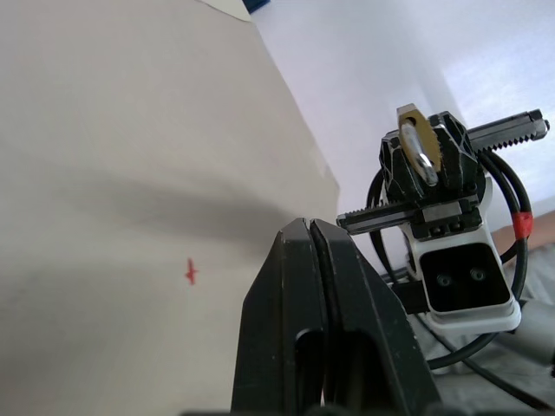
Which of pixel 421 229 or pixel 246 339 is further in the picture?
pixel 421 229

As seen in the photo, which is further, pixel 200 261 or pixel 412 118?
pixel 200 261

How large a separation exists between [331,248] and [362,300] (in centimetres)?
1.4

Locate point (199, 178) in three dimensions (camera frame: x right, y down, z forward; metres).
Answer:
(-0.058, -0.022, 0.252)

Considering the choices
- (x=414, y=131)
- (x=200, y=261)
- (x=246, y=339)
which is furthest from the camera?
(x=200, y=261)

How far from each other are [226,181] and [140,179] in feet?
0.349

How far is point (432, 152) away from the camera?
15.1cm

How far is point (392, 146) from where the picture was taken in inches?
6.59

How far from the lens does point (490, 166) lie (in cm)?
19.2

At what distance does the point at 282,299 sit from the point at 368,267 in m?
0.021

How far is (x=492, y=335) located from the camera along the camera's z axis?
22.4 cm

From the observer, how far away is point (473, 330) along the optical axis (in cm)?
18.0

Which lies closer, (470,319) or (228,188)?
(470,319)

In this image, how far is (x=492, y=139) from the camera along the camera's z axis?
7.18 inches

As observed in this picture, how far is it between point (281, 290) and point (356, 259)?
18 mm

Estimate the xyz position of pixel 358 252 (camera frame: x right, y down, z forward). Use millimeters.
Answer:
(18, 10, 75)

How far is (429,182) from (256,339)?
13.5 centimetres

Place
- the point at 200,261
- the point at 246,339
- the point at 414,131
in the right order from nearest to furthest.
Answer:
the point at 246,339
the point at 414,131
the point at 200,261

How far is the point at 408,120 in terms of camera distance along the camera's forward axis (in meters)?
0.148

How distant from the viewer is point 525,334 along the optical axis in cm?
32.2

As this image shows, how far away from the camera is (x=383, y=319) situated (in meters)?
0.062

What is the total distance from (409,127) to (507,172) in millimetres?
87

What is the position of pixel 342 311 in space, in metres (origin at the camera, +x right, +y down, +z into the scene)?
(0.011, 0.018, 0.061)
